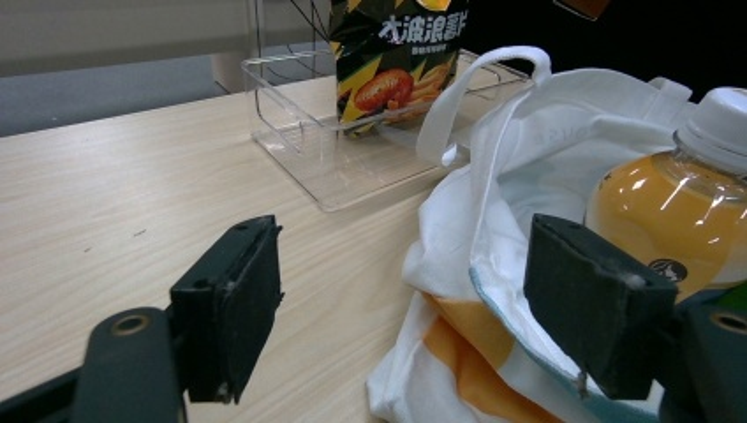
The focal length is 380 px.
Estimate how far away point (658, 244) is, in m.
0.14
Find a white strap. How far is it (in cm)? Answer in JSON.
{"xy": [437, 150], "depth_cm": 27.6}
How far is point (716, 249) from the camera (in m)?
0.13
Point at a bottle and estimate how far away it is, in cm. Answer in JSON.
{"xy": [668, 201], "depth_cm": 13.6}
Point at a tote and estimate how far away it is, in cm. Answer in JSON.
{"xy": [473, 367], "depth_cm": 20.1}
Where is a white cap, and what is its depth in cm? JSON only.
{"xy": [712, 136], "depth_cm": 12.4}
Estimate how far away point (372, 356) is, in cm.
22.3
